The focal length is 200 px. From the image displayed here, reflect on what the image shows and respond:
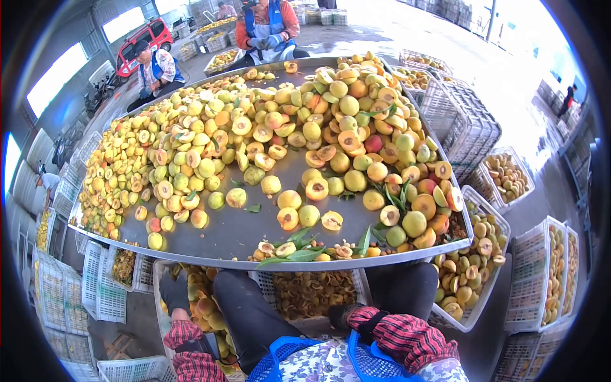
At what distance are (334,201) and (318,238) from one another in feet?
0.398

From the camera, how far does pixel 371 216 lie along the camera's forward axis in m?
0.506

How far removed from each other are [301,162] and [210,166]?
1.014 feet

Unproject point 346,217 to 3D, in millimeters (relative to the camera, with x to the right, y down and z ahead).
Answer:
(112, 81, 518)

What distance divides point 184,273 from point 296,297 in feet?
1.471

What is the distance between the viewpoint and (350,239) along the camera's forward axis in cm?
47.9

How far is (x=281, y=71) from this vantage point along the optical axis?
99.6 cm

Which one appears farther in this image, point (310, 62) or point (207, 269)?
point (310, 62)

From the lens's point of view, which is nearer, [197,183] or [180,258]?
[180,258]

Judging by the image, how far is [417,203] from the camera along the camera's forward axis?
0.470 metres

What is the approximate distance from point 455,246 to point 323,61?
1121mm

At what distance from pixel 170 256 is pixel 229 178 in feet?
1.174

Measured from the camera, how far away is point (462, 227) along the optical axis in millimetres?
422

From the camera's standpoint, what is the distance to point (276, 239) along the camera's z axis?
19.82 inches

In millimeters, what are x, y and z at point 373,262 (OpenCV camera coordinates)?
(154, 165, 396)

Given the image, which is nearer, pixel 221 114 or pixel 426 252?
pixel 426 252

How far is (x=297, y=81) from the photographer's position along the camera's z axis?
975 millimetres

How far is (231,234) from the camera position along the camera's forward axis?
1.721 feet

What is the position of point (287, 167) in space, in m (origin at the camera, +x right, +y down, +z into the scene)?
(-0.060, -0.069, 0.655)

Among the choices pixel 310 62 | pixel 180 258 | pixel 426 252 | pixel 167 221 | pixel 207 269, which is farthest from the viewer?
pixel 310 62

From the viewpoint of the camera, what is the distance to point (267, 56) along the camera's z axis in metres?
1.170

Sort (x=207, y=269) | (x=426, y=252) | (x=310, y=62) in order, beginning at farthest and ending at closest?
(x=310, y=62)
(x=207, y=269)
(x=426, y=252)

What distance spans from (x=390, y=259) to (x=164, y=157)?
0.774 m
